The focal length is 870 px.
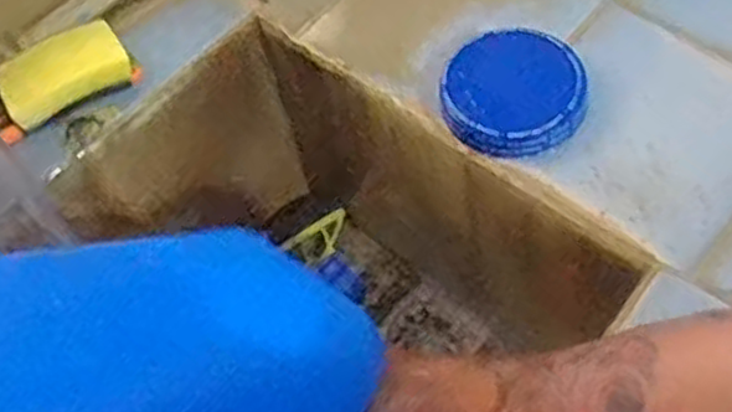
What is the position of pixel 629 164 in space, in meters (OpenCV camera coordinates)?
(0.203, -0.032, 0.655)

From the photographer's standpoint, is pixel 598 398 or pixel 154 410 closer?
pixel 598 398

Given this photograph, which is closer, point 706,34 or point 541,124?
point 541,124

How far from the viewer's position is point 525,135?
0.663m

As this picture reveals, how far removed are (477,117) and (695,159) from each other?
171mm

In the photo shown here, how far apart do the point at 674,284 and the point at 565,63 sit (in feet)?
0.642

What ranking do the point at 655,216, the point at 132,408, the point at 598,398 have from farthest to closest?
1. the point at 132,408
2. the point at 655,216
3. the point at 598,398

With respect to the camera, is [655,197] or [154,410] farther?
[154,410]

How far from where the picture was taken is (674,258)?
2.009 feet

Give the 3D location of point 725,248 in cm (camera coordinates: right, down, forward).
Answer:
(25.9, 3.1, 61.0)

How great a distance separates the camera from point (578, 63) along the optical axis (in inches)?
26.80

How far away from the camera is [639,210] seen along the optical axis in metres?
0.634

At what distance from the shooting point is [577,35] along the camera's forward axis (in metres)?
0.717

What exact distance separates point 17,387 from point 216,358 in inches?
5.70

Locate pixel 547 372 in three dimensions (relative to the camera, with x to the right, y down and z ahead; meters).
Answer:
(0.107, 0.097, 0.510)

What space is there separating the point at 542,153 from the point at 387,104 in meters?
0.172

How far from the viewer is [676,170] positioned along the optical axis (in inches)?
25.54

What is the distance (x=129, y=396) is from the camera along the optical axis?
0.717 m

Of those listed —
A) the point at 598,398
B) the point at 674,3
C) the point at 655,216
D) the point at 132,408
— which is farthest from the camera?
the point at 674,3

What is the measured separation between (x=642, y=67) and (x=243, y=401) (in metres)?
0.423

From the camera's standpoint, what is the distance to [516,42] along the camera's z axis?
686 mm

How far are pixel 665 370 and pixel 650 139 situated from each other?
0.264 meters

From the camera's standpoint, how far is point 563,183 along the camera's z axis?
65.6 cm
